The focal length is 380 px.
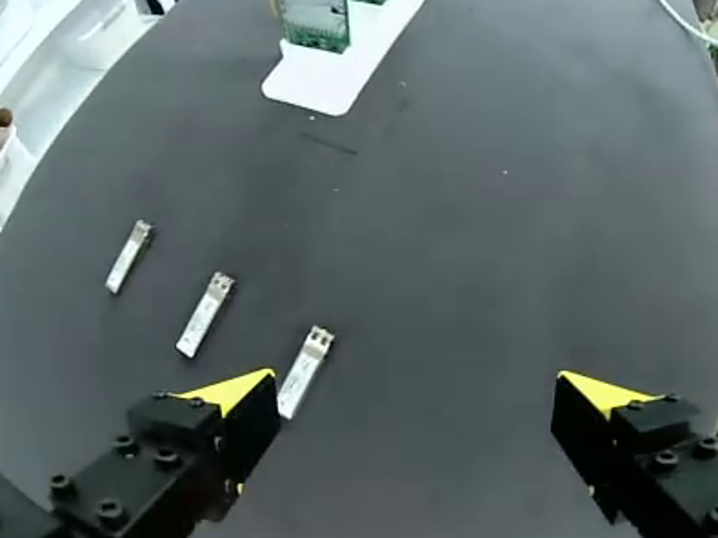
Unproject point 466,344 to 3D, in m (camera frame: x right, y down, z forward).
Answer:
(0.064, 0.046, 0.222)

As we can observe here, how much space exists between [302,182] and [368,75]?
11.3cm

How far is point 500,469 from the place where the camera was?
0.196m

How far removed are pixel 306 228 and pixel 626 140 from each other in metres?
0.277

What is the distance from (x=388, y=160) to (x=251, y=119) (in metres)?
0.119

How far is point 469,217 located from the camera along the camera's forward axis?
247 millimetres

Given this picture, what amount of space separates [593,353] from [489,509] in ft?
0.396

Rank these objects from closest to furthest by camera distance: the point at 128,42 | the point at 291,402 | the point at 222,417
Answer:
the point at 222,417 < the point at 291,402 < the point at 128,42

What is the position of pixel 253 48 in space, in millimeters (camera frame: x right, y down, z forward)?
(-109, -207, 314)

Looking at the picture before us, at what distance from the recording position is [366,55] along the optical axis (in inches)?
11.69

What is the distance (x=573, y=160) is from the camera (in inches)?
10.05

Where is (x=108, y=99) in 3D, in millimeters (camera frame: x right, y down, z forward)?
(-276, -169, 314)

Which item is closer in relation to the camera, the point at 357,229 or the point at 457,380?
the point at 457,380

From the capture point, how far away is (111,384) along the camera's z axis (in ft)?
0.742

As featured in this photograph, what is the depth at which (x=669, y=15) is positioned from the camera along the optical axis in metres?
0.320

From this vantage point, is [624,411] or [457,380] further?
[457,380]

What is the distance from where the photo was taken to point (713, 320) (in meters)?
0.204

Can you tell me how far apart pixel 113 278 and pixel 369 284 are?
0.193 metres

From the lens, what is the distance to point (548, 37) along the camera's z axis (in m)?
0.301

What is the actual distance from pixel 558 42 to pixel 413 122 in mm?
199

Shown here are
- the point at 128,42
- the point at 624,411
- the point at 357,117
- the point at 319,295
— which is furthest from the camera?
the point at 128,42

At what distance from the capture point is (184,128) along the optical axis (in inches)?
11.36

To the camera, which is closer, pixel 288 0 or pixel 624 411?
pixel 624 411
